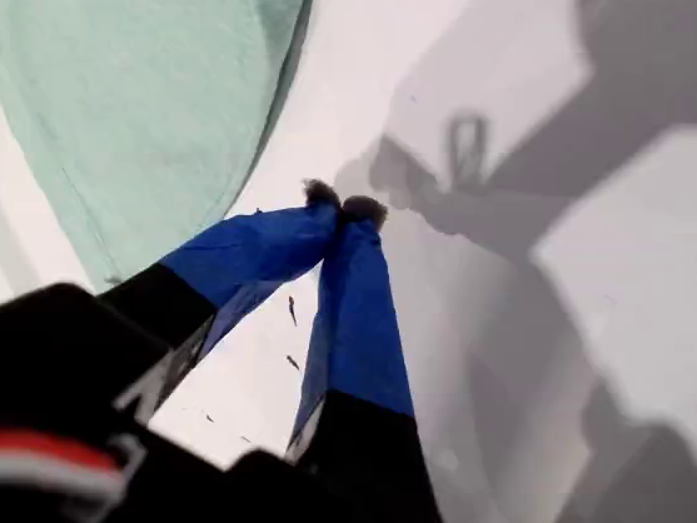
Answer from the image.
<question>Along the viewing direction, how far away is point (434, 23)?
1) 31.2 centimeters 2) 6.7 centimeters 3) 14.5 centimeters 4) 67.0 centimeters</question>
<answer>3) 14.5 centimeters</answer>
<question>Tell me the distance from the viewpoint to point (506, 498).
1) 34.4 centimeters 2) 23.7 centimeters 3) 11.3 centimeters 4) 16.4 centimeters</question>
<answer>4) 16.4 centimeters</answer>
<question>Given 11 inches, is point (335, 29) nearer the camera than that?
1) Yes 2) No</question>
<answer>1) Yes</answer>
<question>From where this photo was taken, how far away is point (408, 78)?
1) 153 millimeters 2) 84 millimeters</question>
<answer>1) 153 millimeters</answer>
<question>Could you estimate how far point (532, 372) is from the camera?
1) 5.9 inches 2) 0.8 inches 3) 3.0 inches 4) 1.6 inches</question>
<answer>1) 5.9 inches</answer>
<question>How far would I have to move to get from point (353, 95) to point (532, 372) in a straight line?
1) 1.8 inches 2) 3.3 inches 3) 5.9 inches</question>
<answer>2) 3.3 inches</answer>
